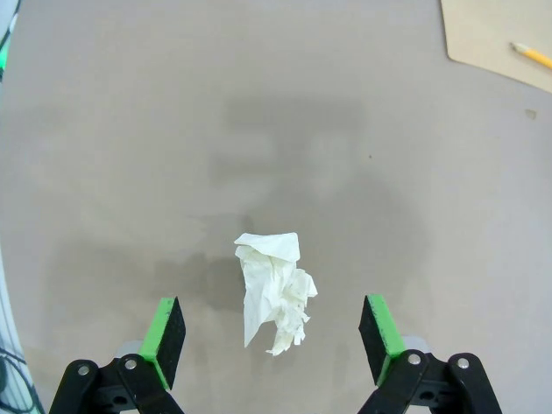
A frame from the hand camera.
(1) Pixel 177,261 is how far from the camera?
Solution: It's 18.4 centimetres away.
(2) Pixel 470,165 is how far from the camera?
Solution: It's 18.0 centimetres away.
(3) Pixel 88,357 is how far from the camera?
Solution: It's 19.2 centimetres away.
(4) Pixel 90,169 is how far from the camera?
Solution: It's 17.8 centimetres away.
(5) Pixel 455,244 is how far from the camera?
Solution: It's 18.5 centimetres away.
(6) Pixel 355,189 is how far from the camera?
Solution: It's 18.1 centimetres away.
